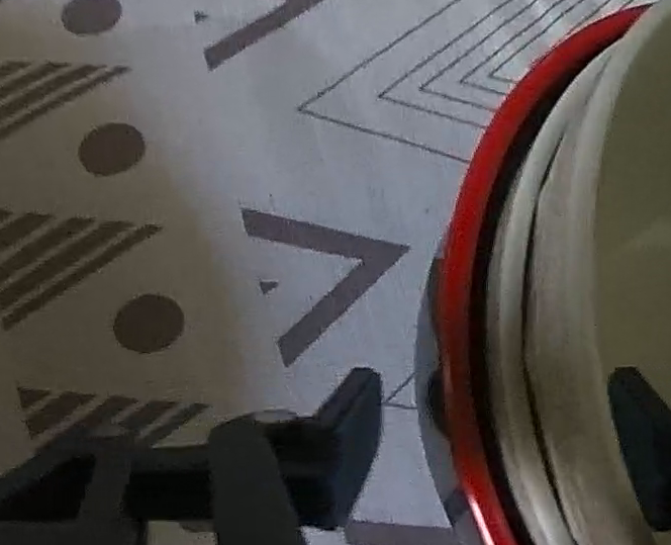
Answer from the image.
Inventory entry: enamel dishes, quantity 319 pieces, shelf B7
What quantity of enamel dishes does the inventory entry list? The entry lists 319 pieces.
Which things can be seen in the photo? Stacked round dishes, patterned cloth, dark gripper fingers
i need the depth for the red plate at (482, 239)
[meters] 0.118 m
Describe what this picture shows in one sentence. A dark gripper reaches toward a stack of round, pale dishes inside a red-rimmed one on a patterned surface.
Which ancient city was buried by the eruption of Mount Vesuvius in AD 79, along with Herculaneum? Pompeii
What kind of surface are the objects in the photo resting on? They are resting on a light surface printed with dark geometric shapes.
